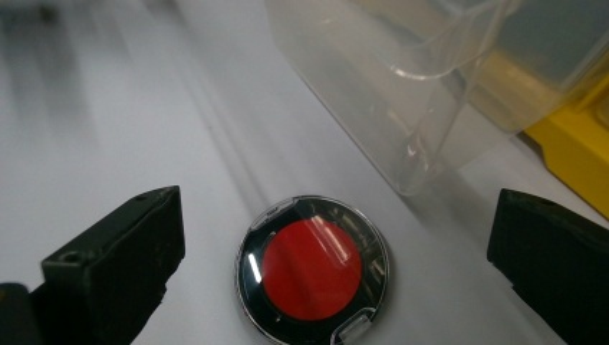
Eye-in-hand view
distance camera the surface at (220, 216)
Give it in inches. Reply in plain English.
It's roughly 5.8 in from the lens.
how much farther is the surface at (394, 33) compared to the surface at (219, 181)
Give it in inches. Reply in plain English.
My estimate is 1.9 in.
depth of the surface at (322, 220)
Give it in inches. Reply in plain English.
Maybe 5.3 in.
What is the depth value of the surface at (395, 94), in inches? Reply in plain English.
7.0 in, roughly.
